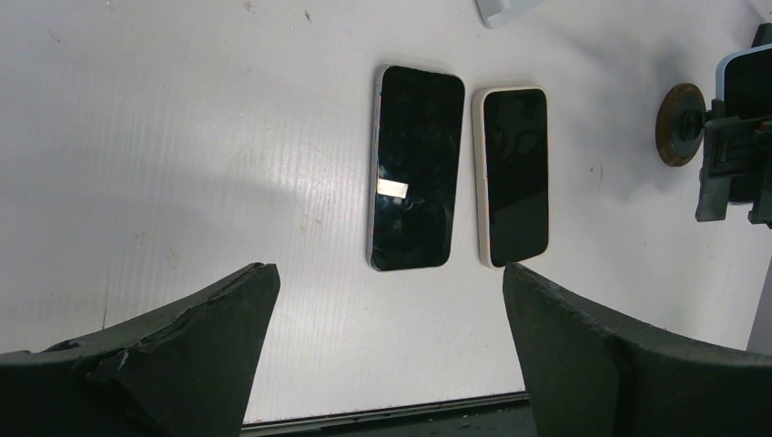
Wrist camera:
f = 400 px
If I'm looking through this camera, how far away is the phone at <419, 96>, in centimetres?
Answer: Looks like 27.8 centimetres.
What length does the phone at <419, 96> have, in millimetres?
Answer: I'd say 142 millimetres.
